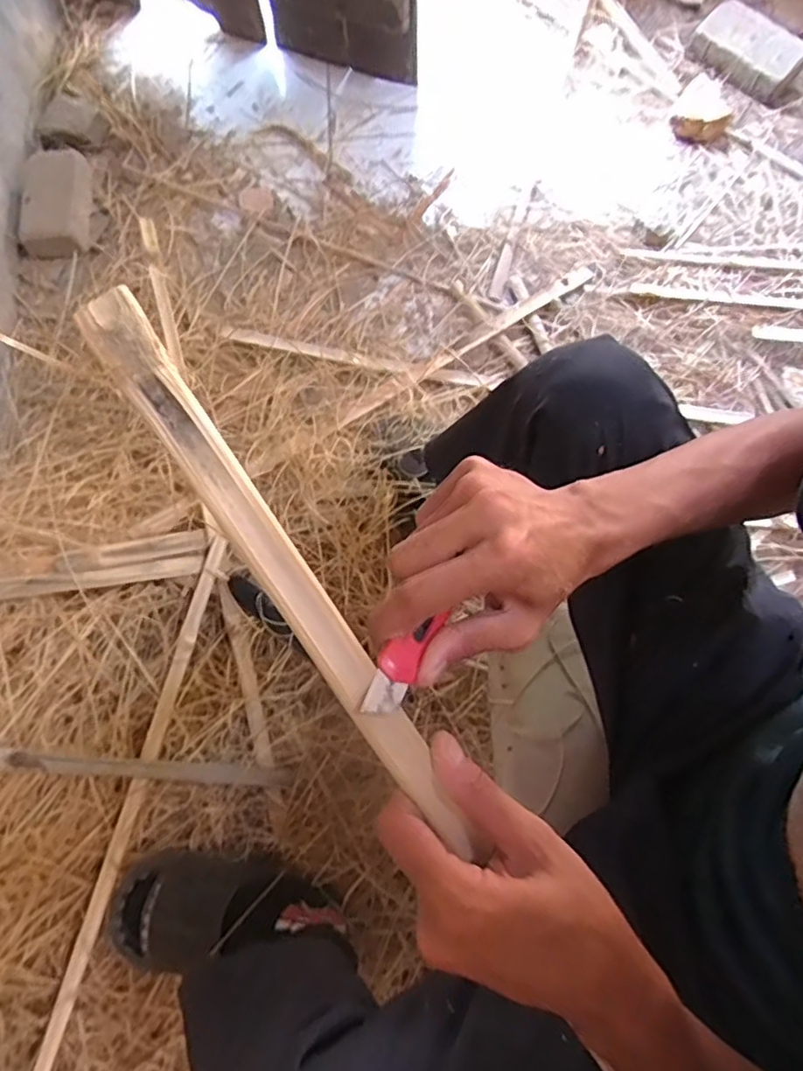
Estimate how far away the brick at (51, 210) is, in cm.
118.6
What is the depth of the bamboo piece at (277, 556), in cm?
28.0
